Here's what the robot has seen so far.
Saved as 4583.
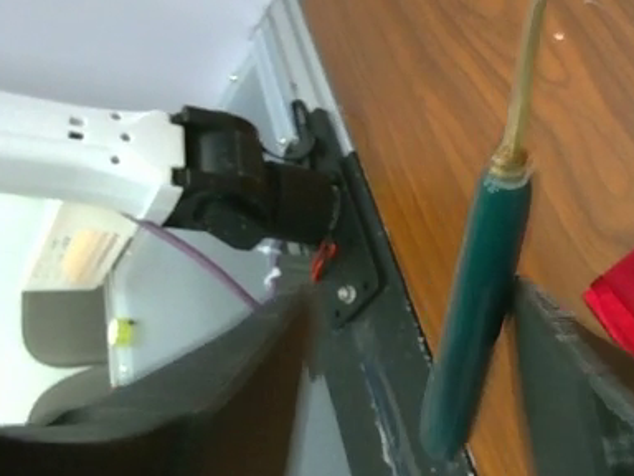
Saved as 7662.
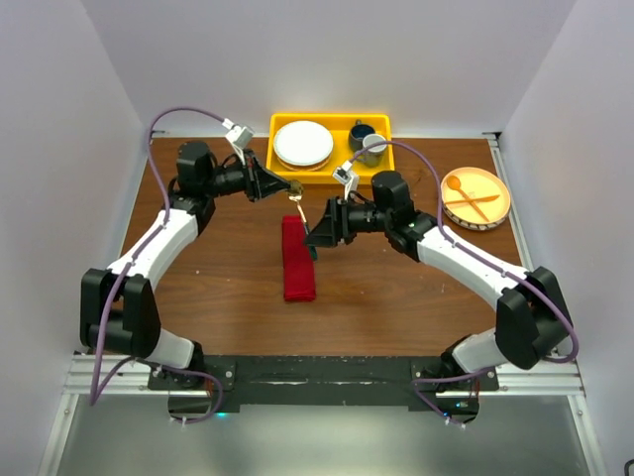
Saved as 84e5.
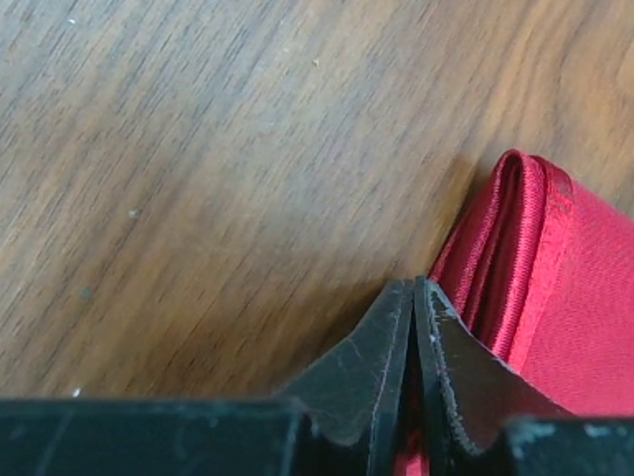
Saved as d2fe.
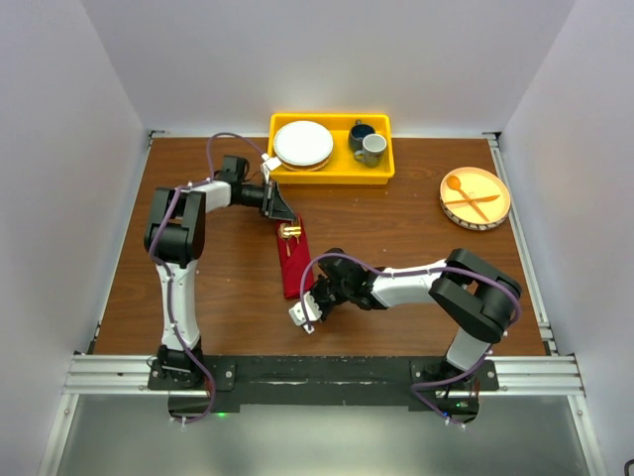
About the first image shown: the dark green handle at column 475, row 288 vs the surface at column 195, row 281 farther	surface at column 195, row 281
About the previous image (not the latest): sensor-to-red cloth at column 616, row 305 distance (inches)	6.0
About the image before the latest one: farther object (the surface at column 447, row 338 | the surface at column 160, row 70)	surface at column 160, row 70
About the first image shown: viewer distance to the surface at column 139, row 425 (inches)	2.8
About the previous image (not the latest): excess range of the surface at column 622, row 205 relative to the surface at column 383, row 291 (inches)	1.6
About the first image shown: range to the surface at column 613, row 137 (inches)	13.4
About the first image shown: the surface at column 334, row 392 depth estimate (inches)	20.4
